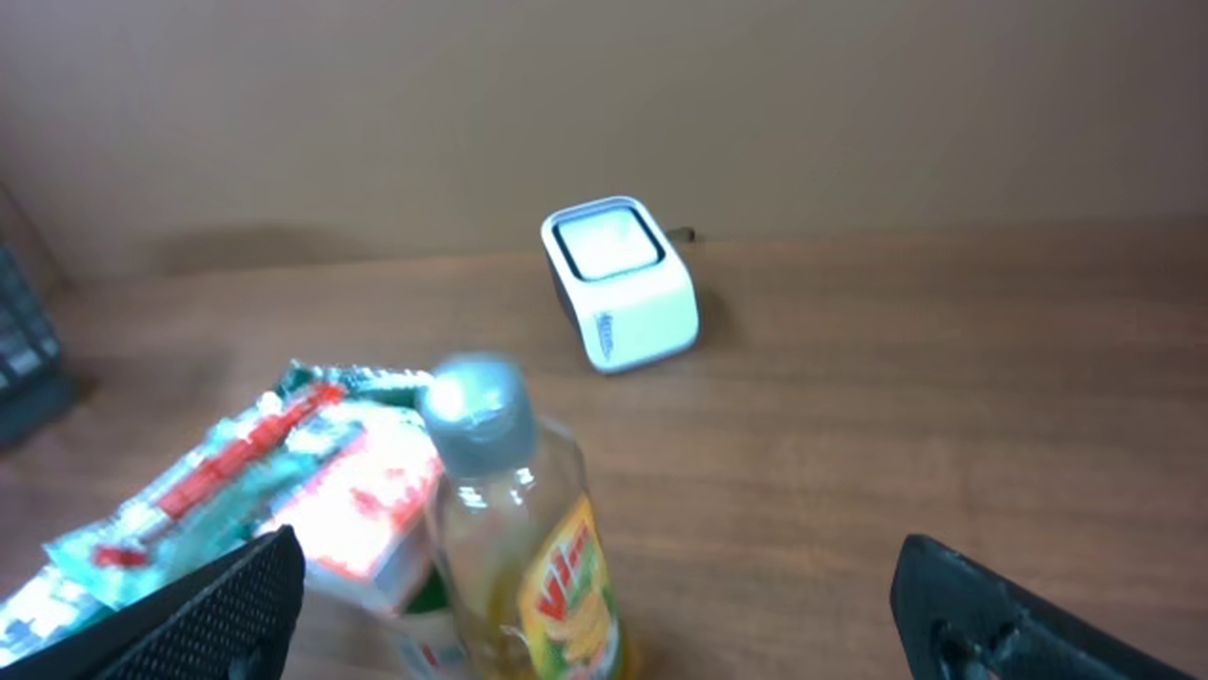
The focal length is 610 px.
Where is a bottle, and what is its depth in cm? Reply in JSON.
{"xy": [521, 567], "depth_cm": 18.7}
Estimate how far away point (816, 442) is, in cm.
36.1
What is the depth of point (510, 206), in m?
0.661
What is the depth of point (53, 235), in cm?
87.0
